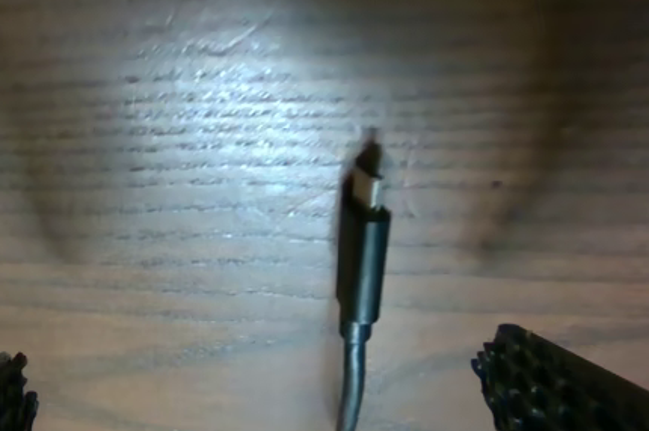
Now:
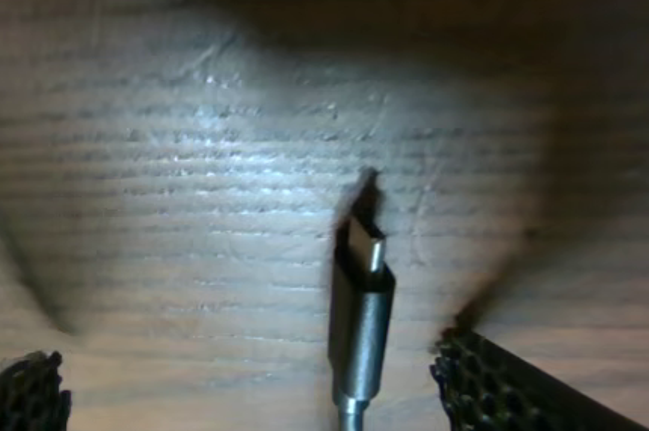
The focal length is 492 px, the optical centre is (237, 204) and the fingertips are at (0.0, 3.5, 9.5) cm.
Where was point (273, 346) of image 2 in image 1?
[284, 303]
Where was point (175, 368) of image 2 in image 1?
[186, 328]
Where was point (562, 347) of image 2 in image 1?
[534, 301]
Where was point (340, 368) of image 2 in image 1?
[348, 295]
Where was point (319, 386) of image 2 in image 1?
[326, 348]
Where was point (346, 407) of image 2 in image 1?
[351, 337]
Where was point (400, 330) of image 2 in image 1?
[396, 284]
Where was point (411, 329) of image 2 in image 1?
[405, 282]
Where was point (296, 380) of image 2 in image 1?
[305, 341]
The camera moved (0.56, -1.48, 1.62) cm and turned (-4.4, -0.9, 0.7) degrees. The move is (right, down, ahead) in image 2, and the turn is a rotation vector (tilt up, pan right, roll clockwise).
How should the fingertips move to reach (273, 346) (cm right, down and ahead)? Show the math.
Match in image 1: (284, 303)
Lens distortion: small
Corrected for the turn = (284, 303) rotated by (4.4, 0.9, -0.7) degrees = (292, 264)
Parallax in y = 264 - 346 = -82 px
Pixels from centre = 264 - 204 = 60 px
Depth = (focal length × move down - pixels from centre × move ahead) / parallax = (492 × (-1.48) - 60 × 1.62) / (-82) = (-728.16 - 97.2) / (-82) = -825.36 / (-82) = 10.1 cm
Right of the camera = (x - centre x) × depth / focal length = (273 - 237) × 10.1 / 492 = 0.7 cm
Down from the camera = (y - centre y) × depth / focal length = (346 - 204) × 10.1 / 492 = 2.9 cm
From the fingertips = (right, down, depth) - fingertips = (0.7, 2.9, 10.1) - (0.0, 3.5, 9.5) = (0.7, -0.6, 0.6) cm
Between the fingers? maybe
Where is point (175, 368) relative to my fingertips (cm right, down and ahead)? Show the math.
Match in image 1: (186, 328)
Lens distortion: small
Corrected for the turn = (186, 328) rotated by (4.4, 0.9, -0.7) degrees = (196, 289)
Parallax in y = 289 - 368 = -79 px
Pixels from centre = 289 - 204 = 85 px
Depth = (focal length × move down - pixels from centre × move ahead) / parallax = (492 × (-1.48) - 85 × 1.62) / (-79) = (-728.16 - 137.7) / (-79) = -865.86 / (-79) = 11.0 cm
Right of the camera = (x - centre x) × depth / focal length = (175 - 237) × 11.0 / 492 = -1.4 cm
Down from the camera = (y - centre y) × depth / focal length = (368 - 204) × 11.0 / 492 = 3.7 cm
From the fingertips = (right, down, depth) - fingertips = (-1.4, 3.7, 11.0) - (0.0, 3.5, 9.5) = (-1.4, 0.2, 1.5) cm
Between the fingers? maybe
